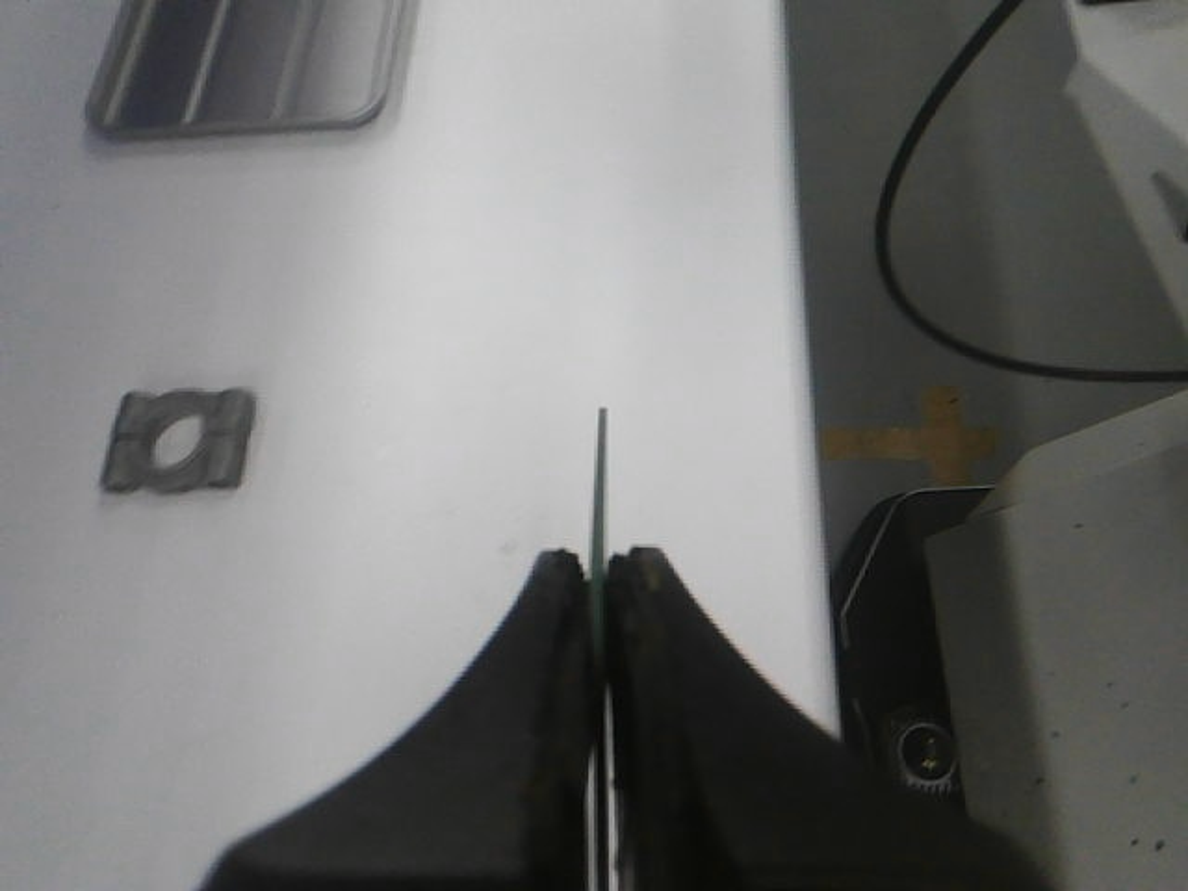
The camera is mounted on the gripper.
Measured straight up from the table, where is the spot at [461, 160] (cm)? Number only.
0
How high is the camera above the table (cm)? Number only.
32
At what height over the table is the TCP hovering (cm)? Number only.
20
